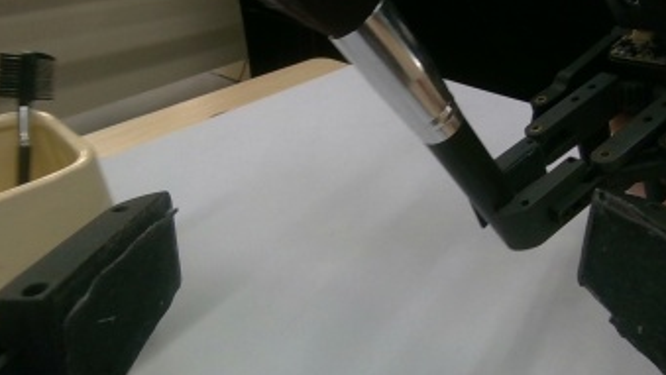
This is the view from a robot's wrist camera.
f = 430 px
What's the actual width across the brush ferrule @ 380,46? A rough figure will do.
Just about 2 cm.

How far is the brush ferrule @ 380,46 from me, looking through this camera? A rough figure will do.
The camera is 12 cm from the brush ferrule @ 380,46.

